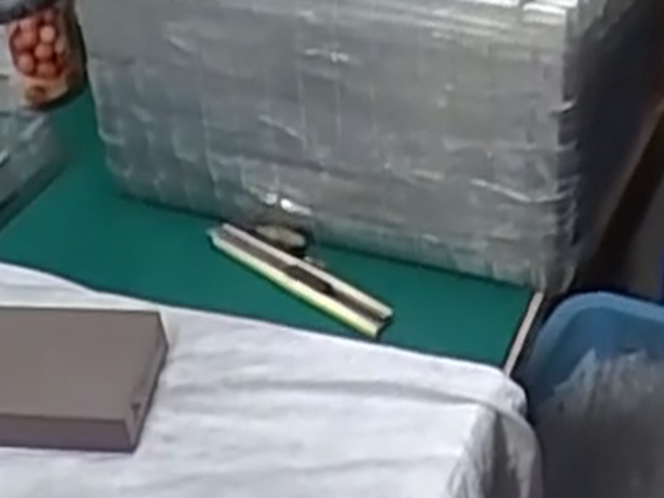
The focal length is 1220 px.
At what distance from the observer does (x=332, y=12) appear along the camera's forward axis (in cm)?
58.5

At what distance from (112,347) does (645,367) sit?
560mm

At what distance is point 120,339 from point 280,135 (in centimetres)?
13.5

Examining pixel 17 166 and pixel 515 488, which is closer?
pixel 515 488

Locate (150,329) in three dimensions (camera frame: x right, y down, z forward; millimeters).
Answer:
(-88, 39, 596)

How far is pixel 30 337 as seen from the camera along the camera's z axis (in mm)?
594

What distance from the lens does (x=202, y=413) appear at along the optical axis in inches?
22.52

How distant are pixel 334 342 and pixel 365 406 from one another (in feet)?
0.147

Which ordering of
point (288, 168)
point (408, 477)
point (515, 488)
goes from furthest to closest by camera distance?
1. point (288, 168)
2. point (515, 488)
3. point (408, 477)

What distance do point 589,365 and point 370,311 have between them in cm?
44.3

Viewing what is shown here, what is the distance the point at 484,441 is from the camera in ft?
1.795

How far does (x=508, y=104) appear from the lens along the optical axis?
1.847 feet

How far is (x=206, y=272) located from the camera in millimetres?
664

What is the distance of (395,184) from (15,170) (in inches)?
9.50

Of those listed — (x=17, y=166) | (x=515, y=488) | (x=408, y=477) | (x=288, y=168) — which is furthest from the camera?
(x=17, y=166)

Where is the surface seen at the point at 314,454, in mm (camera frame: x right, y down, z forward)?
(-8, 91, 545)

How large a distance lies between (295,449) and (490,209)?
0.154 meters

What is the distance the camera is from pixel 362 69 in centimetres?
58.3

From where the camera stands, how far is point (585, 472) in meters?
0.893

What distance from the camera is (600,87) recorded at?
22.50 inches

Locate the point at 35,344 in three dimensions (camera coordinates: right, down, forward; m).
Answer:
(-0.142, 0.045, 0.589)
